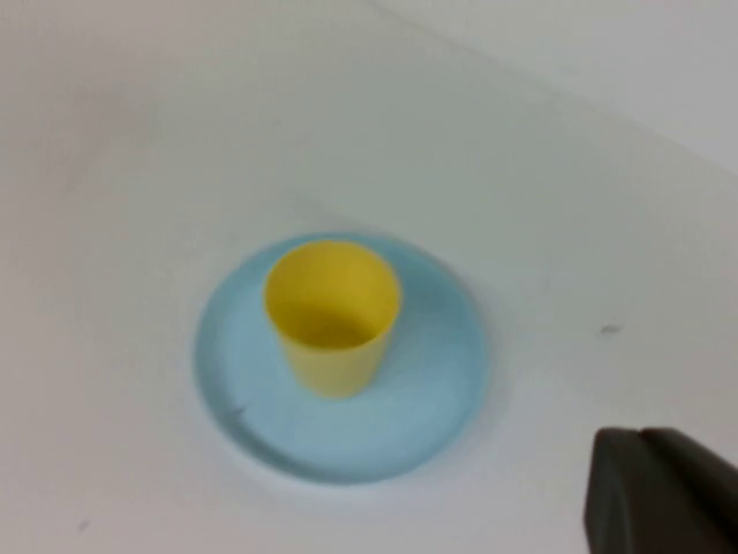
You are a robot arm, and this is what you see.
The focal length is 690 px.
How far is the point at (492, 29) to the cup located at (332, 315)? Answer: They're about 30.6 cm apart.
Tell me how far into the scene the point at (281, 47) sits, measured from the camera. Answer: Looks like 60.3 cm.
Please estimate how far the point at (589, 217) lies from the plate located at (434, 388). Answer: My estimate is 19.0 cm.
